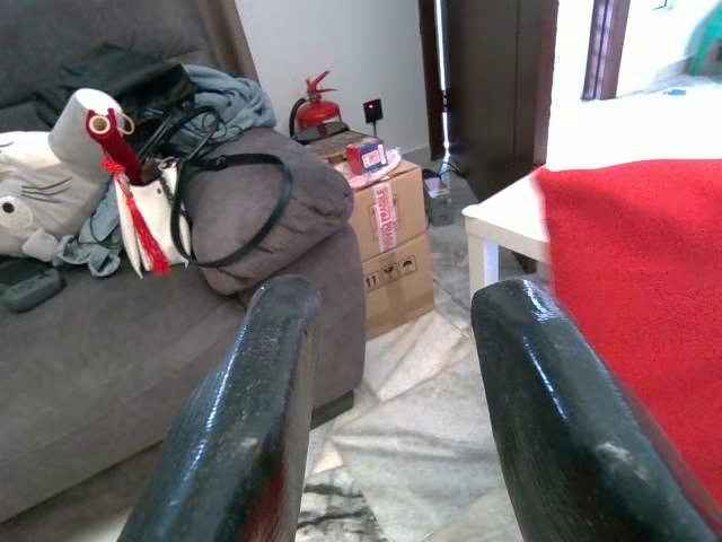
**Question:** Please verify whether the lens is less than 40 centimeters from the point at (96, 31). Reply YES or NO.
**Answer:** NO

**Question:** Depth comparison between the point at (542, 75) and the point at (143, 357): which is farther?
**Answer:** the point at (542, 75)

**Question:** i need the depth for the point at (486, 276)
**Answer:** 104.2 centimeters

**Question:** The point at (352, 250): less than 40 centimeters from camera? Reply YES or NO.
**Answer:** NO

